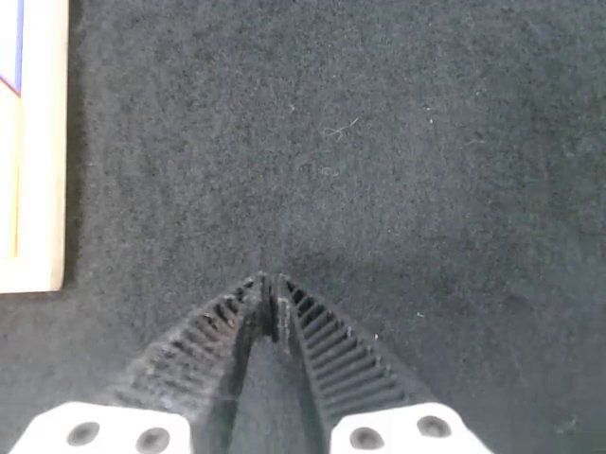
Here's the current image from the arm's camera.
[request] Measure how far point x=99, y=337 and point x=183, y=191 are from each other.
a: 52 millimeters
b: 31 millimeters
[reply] a: 52 millimeters
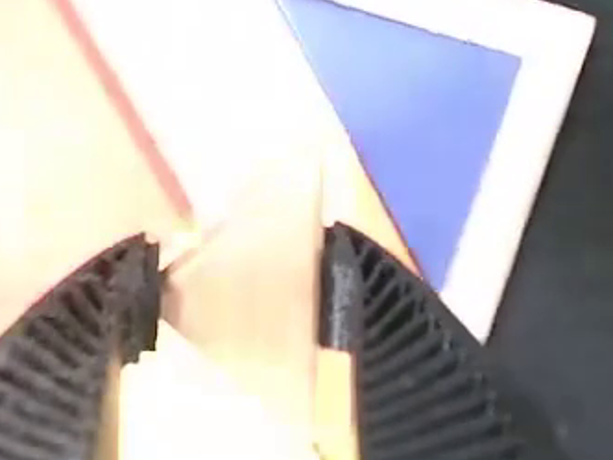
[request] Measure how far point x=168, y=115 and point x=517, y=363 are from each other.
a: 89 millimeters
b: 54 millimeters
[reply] a: 89 millimeters
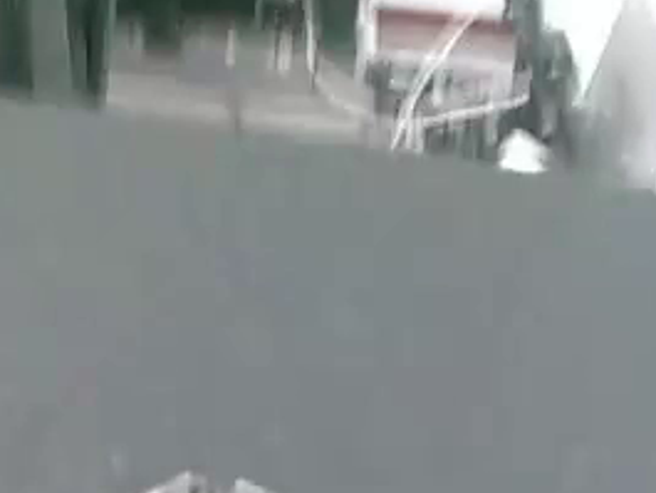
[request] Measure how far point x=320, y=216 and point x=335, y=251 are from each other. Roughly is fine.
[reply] 18 millimeters
